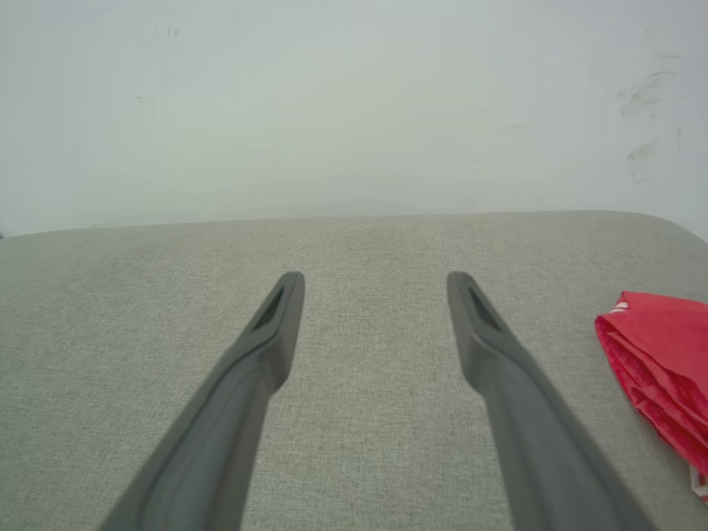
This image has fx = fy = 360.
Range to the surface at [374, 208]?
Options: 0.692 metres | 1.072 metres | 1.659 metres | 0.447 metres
0.692 metres

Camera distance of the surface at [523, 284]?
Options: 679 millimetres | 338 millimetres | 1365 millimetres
338 millimetres

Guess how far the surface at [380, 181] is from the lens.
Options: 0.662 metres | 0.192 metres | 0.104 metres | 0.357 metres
0.662 metres

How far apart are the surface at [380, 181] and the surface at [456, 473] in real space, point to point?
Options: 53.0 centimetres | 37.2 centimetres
53.0 centimetres

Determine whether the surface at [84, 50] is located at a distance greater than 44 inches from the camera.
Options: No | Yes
No

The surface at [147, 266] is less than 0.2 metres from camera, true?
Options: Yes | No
No

